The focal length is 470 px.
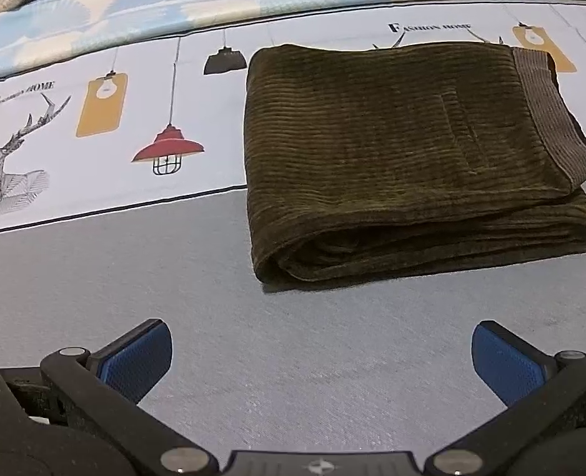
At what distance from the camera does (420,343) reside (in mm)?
355

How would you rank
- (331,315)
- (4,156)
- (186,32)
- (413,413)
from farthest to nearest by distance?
(186,32)
(4,156)
(331,315)
(413,413)

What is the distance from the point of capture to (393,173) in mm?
409

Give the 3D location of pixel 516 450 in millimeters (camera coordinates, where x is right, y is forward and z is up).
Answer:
(35, 63, -35)

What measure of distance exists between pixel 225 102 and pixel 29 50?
0.425 metres

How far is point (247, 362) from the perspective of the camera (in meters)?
0.361

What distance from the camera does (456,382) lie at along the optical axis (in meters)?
0.334

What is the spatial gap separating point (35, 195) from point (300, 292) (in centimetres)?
33.1

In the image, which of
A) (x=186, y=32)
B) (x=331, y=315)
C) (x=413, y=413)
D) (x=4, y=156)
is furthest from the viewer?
(x=186, y=32)

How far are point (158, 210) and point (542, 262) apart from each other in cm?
37.2

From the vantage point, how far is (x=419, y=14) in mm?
624

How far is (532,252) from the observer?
0.382 meters

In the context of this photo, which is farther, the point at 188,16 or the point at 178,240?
the point at 188,16

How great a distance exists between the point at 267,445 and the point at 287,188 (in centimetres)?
21.0

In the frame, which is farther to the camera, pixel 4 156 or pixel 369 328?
pixel 4 156

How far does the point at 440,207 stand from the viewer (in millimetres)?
345

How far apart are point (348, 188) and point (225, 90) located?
24.4cm

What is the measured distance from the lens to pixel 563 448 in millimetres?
59

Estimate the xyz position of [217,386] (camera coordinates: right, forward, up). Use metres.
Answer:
(-0.060, 0.351, -0.116)

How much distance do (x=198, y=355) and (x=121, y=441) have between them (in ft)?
1.011

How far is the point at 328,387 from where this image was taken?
34.4cm

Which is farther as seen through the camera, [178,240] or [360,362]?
[178,240]

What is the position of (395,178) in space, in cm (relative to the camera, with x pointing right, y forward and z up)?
(9.1, 40.4, 5.3)
